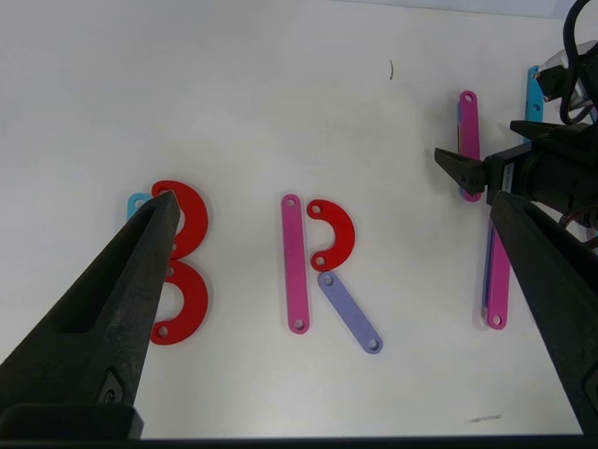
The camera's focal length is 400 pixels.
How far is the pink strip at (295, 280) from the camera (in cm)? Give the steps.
True span ≈ 13.0 cm
Edges: (291, 194), (299, 334)
Apparent span = sqrt((299 - 291)^2 + (334 - 194)^2) = 140 px
Distance from the camera = focal length * true span / apparent span = 400 * 13.0 / 140 = 37.1 cm
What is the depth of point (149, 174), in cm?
37.2
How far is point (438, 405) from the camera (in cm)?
36.8
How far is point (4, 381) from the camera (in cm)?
6.6
